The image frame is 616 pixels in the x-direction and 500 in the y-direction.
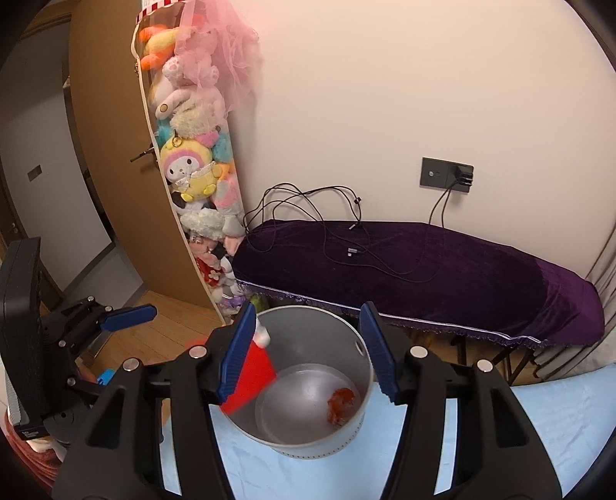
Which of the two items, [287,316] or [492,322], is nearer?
[287,316]

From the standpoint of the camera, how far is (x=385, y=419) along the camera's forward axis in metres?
0.42

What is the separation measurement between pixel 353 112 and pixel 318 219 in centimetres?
39.5

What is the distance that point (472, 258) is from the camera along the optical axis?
564 millimetres

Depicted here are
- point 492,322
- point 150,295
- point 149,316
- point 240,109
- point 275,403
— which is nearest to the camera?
point 149,316

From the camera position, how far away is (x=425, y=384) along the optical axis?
0.196 ft

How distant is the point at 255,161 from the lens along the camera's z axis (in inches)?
31.25

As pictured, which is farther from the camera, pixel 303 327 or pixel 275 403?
pixel 275 403

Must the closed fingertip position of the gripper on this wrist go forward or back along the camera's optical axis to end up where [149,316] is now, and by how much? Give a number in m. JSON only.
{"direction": "forward", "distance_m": 0.051}

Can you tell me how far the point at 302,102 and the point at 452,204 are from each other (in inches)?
22.20

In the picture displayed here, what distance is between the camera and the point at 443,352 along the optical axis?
968mm

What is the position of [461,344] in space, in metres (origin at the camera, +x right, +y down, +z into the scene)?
(0.765, 0.483, 0.931)

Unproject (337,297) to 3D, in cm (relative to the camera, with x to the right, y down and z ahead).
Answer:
(8.0, 13.6, 63.3)

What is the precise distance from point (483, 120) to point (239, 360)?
76.8cm

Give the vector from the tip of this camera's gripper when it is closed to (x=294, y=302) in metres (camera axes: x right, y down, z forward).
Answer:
(-0.041, 0.127, 0.570)

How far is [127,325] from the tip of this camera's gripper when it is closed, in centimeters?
17.0

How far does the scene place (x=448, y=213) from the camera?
26.41 inches

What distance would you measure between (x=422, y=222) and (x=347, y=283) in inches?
13.63

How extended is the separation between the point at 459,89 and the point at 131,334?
6.785ft

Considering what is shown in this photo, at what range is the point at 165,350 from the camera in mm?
1121

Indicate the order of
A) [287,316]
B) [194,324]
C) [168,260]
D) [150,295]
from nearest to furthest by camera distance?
[287,316], [168,260], [194,324], [150,295]

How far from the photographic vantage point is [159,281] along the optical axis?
4.532ft

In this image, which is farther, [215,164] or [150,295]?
[150,295]

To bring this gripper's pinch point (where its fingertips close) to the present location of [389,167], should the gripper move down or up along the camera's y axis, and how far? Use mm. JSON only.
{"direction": "up", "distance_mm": 280}

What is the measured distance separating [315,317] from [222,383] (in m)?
0.32

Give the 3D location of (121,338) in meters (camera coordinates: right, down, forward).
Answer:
(-1.301, 0.630, 1.185)

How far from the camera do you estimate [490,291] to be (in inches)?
19.43
